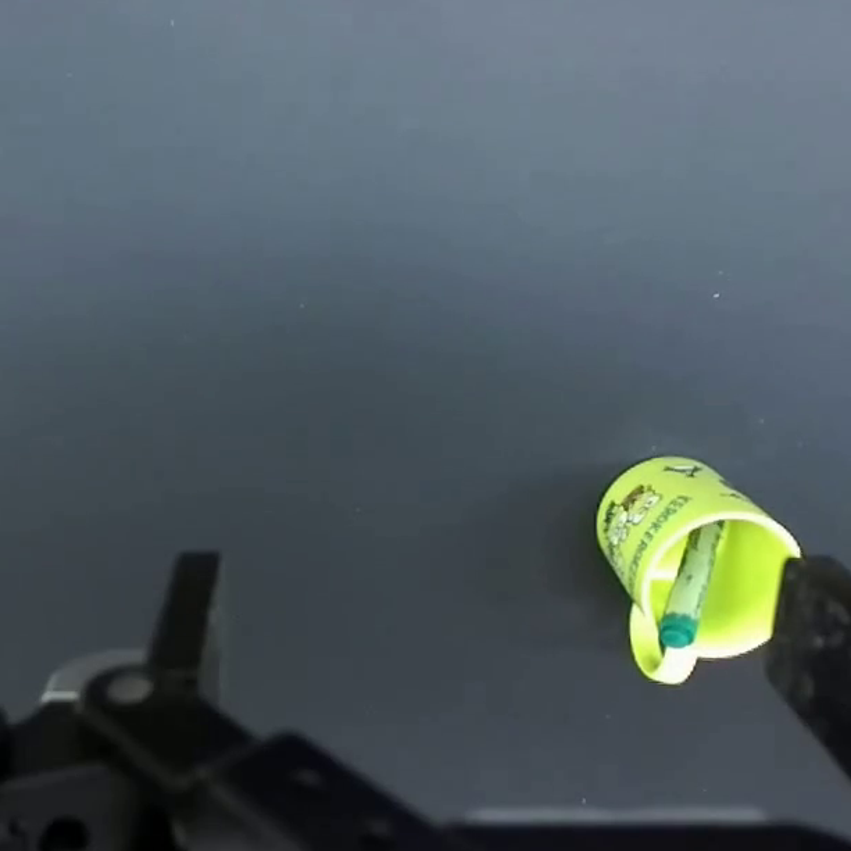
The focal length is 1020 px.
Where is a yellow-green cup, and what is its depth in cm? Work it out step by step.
Position in the image: (669, 499)
Edge pixels: (672, 457), (733, 656)
Size in pixels = sqrt((733 - 672)**2 + (656 - 457)**2) = 208 px
True size ~ 12.0 cm
Depth = focal length * true size / size in pixels = 1020 * 12.0 / 208 = 58.8 cm
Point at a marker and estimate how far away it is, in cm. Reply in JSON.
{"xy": [680, 617], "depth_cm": 54.1}
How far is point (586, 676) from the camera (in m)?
0.67
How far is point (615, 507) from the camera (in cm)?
60.9
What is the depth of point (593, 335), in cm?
59.6
